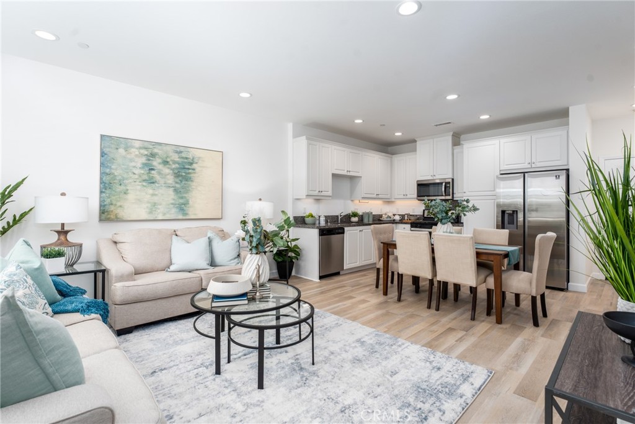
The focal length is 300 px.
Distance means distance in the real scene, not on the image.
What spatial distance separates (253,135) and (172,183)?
1.54 meters

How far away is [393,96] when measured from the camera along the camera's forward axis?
161 inches

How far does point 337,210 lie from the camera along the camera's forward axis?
632cm

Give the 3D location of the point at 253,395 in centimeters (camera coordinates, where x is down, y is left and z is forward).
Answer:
(117, 41, 193)

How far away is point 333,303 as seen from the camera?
3.80 meters

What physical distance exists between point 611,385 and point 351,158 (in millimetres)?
5320

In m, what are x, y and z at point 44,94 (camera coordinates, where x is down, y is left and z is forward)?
(-1.23, 2.86, 3.19)

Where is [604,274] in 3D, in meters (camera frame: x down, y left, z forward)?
(0.26, -1.18, 1.25)

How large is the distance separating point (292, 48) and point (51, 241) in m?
3.20

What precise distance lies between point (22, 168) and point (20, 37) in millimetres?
1220

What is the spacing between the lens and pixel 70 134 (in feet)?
11.0

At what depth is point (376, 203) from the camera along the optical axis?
7.09 m

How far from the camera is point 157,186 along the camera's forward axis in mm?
3912

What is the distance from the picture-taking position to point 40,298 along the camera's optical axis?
5.93 feet

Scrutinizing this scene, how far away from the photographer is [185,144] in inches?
165

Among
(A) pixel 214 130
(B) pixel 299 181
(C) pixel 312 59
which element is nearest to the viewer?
(C) pixel 312 59

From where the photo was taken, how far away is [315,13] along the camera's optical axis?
2.33 meters

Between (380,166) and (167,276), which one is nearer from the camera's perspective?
(167,276)

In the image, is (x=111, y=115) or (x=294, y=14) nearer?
(x=294, y=14)

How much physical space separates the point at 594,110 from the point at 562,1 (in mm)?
3430

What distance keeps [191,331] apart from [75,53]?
292 centimetres

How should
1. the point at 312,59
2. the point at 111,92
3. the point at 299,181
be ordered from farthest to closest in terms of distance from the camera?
the point at 299,181
the point at 111,92
the point at 312,59

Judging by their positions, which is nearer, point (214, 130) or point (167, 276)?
point (167, 276)
